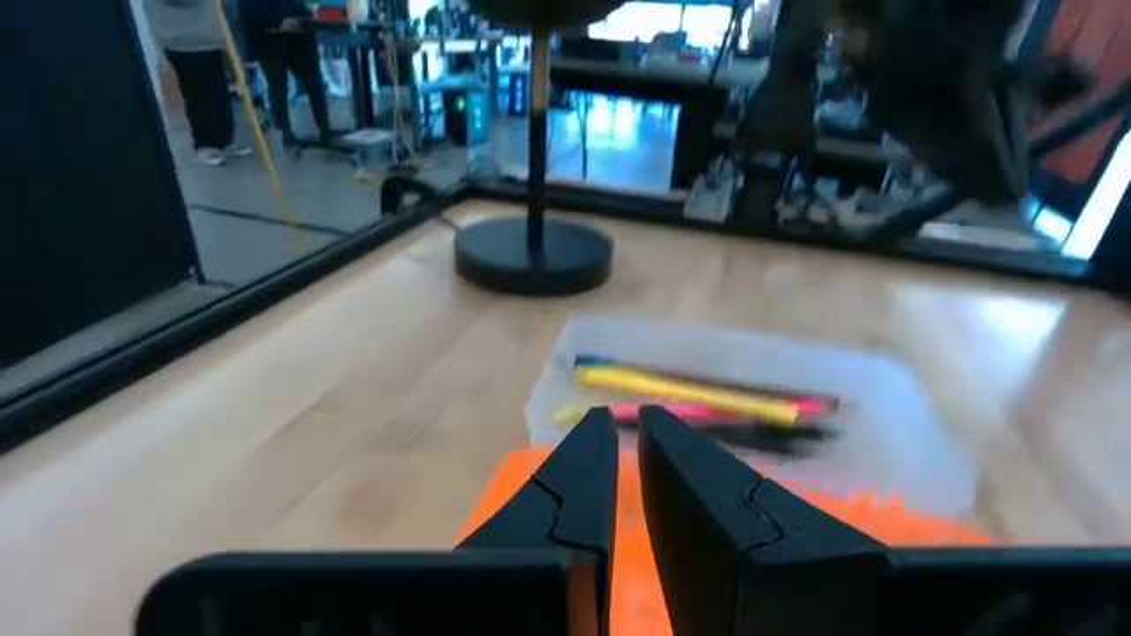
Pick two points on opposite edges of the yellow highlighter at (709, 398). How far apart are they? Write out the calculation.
Actual size ~ 14.2 cm
Endpoints: (576, 372), (798, 416)
Apparent size = sqrt((798 - 576)**2 + (416 - 372)**2) = 226 px
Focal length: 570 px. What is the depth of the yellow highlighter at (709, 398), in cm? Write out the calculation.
Distance = focal length * actual size / apparent size = 570 * 14.2 / 226 = 35.8 cm
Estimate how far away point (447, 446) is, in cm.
32.5
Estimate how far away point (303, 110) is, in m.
4.13
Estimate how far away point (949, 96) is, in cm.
25.5
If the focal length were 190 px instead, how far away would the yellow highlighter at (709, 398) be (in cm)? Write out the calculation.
Distance = focal length * actual size / apparent size = 190 * 14.2 / 226 = 11.9 cm
